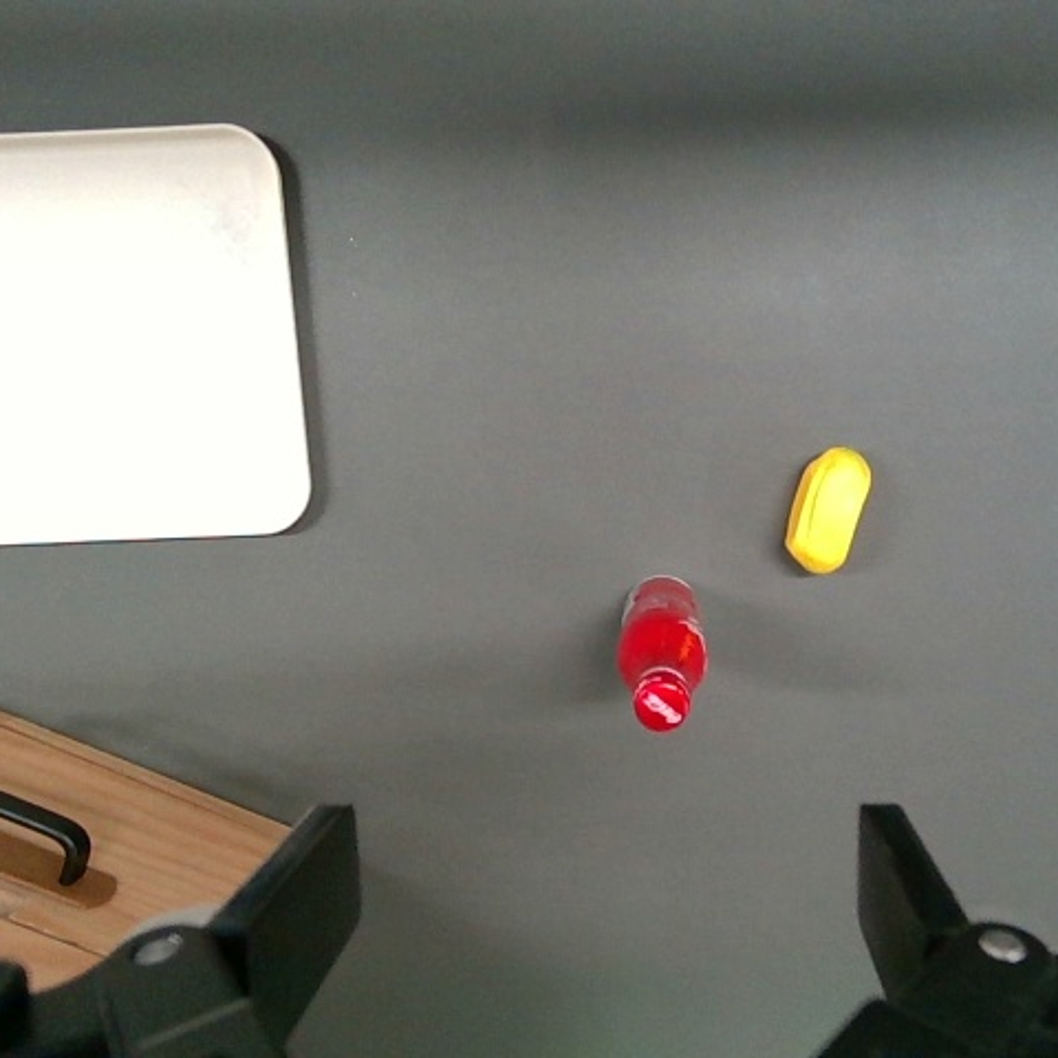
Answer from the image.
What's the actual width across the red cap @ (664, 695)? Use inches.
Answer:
Roughly 1.1 in
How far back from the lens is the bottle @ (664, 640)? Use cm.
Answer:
Roughly 47.3 cm
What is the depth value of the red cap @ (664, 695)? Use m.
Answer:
Roughly 0.416 m
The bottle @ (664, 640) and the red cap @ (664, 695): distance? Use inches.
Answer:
Roughly 2.4 in
